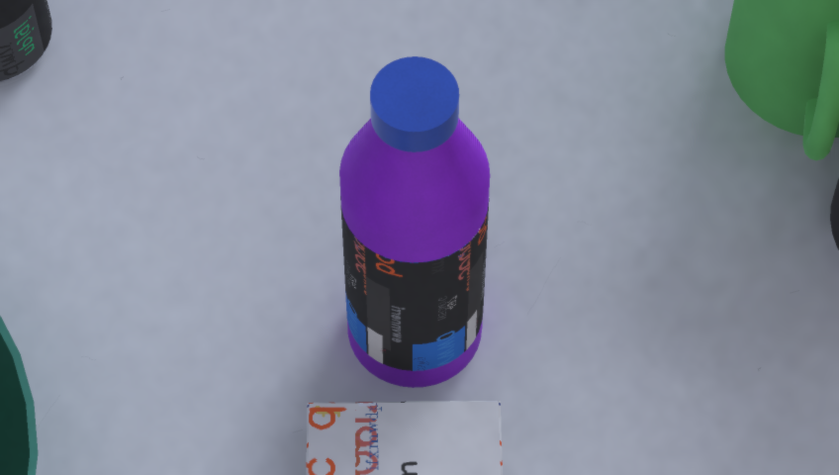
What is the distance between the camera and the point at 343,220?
0.868 metres

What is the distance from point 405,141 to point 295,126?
202 millimetres

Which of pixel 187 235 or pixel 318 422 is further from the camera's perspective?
pixel 187 235

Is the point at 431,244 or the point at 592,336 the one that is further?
the point at 592,336

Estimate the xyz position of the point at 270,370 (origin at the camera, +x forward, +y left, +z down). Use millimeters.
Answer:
(950, 58, 52)

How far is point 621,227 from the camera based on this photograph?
0.982 metres

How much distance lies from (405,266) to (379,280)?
0.74 inches

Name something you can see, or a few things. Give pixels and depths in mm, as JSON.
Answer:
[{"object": "bottle", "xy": [415, 229], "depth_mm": 840}]

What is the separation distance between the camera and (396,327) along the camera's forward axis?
2.962 ft

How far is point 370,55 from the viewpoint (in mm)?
1022

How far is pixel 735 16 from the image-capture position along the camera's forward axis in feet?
3.245

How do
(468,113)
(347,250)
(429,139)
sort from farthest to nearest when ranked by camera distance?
(468,113) → (347,250) → (429,139)

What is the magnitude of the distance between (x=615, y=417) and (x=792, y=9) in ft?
0.565

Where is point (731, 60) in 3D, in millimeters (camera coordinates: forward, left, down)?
(1008, -130, -74)

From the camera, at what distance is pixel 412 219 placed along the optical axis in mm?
837

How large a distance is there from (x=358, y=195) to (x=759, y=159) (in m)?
0.224

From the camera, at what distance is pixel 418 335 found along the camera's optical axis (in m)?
0.907

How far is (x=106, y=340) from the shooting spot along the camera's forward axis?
0.956m
